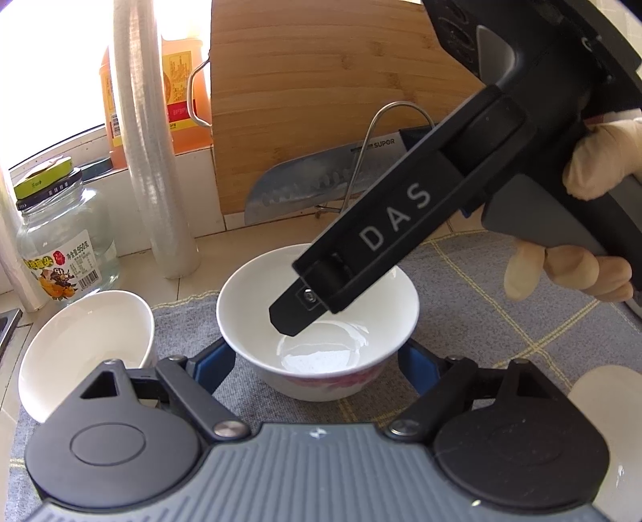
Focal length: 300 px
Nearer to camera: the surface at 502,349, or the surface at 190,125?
surface at 502,349
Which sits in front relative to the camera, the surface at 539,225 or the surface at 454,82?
surface at 539,225
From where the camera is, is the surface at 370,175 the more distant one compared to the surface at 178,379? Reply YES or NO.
YES
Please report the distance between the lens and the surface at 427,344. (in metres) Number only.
0.198
